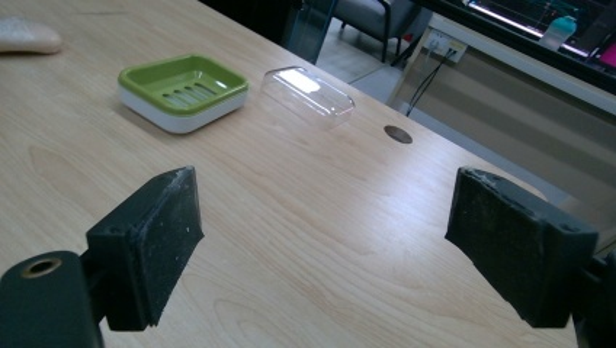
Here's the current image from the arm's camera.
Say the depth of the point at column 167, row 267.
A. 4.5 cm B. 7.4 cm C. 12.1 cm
B.

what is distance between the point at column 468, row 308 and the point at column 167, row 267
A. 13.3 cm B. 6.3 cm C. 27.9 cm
C.

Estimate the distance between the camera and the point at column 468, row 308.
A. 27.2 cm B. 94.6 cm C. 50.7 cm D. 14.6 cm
A.

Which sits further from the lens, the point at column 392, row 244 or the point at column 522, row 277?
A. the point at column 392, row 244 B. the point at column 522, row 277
A.

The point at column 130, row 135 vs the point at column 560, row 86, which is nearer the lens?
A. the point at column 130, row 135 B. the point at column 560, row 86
A.

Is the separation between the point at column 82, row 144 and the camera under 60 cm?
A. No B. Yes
B.

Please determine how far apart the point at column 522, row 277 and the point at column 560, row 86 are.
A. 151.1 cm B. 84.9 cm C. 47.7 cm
A.

